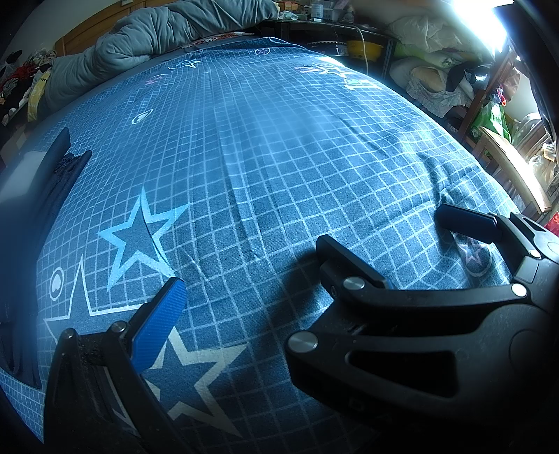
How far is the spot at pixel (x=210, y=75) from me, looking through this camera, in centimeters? It's about 36.4 centimeters away.
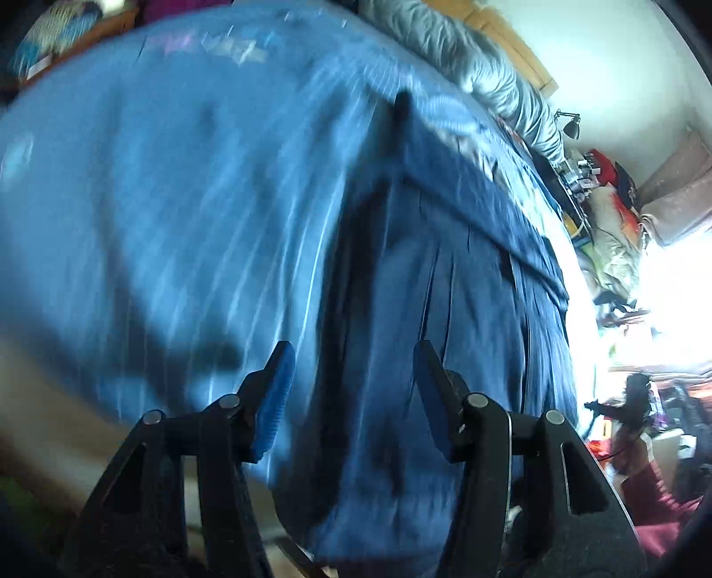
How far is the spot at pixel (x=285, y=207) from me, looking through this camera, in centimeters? It's about 15.5 centimeters away.
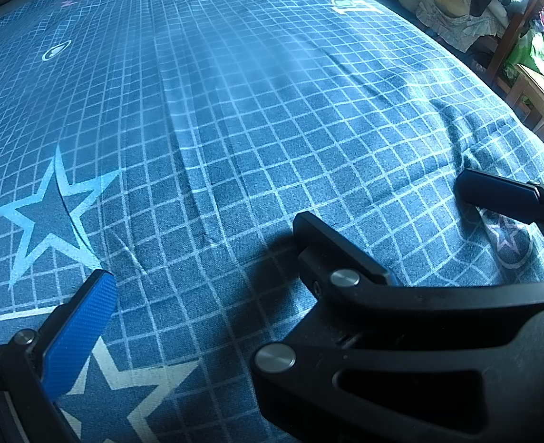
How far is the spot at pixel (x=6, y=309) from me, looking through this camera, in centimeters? It's about 10.3 centimeters away.
